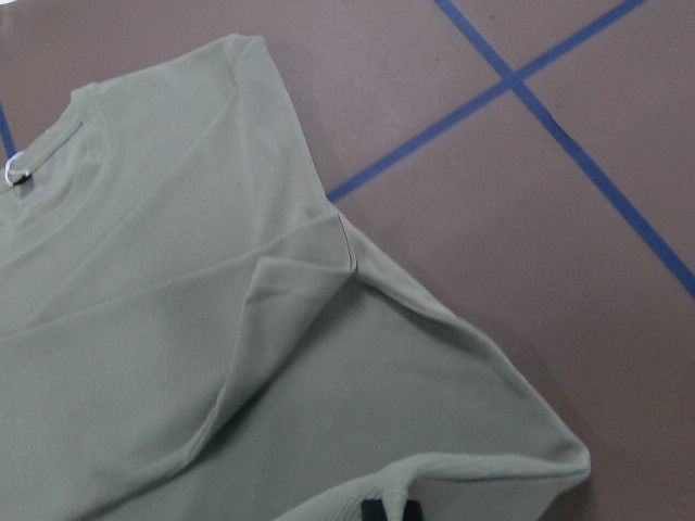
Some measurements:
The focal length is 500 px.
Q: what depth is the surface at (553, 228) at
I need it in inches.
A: 13 inches.
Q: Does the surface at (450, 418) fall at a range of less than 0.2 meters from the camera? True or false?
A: False.
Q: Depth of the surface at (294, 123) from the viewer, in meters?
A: 0.40 meters.
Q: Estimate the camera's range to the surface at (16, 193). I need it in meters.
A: 0.45 meters.
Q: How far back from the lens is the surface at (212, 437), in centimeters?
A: 34 centimeters.
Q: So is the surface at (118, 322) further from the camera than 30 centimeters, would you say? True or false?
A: True.
